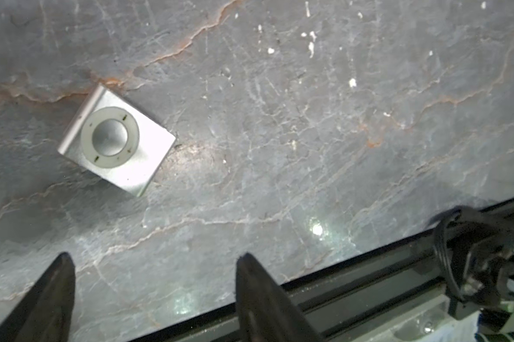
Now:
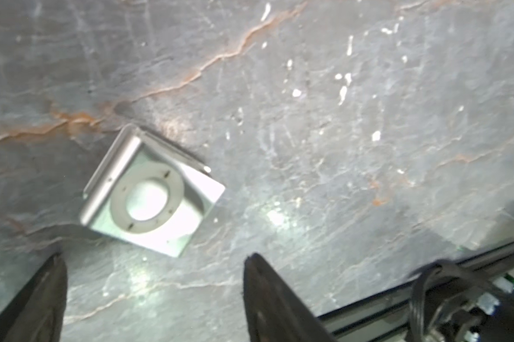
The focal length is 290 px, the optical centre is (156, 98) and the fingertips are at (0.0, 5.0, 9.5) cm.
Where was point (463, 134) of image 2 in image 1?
[441, 77]
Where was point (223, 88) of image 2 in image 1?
[211, 51]
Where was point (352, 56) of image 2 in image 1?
[311, 17]
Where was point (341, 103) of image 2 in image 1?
[312, 56]
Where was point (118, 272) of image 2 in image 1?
[152, 206]
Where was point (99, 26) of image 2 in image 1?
[116, 15]
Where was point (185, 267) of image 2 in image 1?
[206, 204]
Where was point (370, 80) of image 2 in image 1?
[333, 34]
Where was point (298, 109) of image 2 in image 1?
[275, 63]
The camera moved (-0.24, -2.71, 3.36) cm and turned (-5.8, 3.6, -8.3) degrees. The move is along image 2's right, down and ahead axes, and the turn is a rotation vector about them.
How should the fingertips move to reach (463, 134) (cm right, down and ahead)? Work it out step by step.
Same point in image 1: (441, 77)
Lens distortion: small
Corrected for the turn = (441, 77) rotated by (5.8, -3.6, 8.3) degrees = (411, 88)
Shift in x = 411 - 463 = -52 px
Pixels from centre = 411 - 156 = 255 px
Depth = (focal length × move right - pixels from centre × move ahead) / shift = (290 × (-0.24) - 255 × 3.36) / (-52) = (-69.6 - 856.8) / (-52) = -926.4 / (-52) = 17.8 cm
Right of the camera = (x - centre x) × depth / focal length = (463 - 156) × 17.8 / 290 = 18.8 cm
Down from the camera = (y - centre y) × depth / focal length = (134 - 98) × 17.8 / 290 = 2.2 cm
From the fingertips = (right, down, depth) - fingertips = (18.8, 2.2, 17.8) - (0.0, 5.0, 9.5) = (18.8, -2.8, 8.3) cm
Would closing now pinch that exact spot? no
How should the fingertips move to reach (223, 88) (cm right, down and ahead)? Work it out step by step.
Same point in image 1: (211, 51)
Lens distortion: small
Corrected for the turn = (211, 51) rotated by (5.8, -3.6, 8.3) degrees = (202, 28)
Shift in y = 28 - 88 = -60 px
Pixels from centre = 28 - 98 = -70 px
Depth = (focal length × move down - pixels from centre × move ahead) / shift = (290 × (-2.71) - (-70) × 3.36) / (-60) = (-785.9 - (-235.2)) / (-60) = -550.7 / (-60) = 9.2 cm
Right of the camera = (x - centre x) × depth / focal length = (223 - 156) × 9.2 / 290 = 2.1 cm
Down from the camera = (y - centre y) × depth / focal length = (88 - 98) × 9.2 / 290 = -0.3 cm
From the fingertips = (right, down, depth) - fingertips = (2.1, -0.3, 9.2) - (0.0, 5.0, 9.5) = (2.1, -5.3, -0.3) cm
Would closing now pinch that exact spot? no
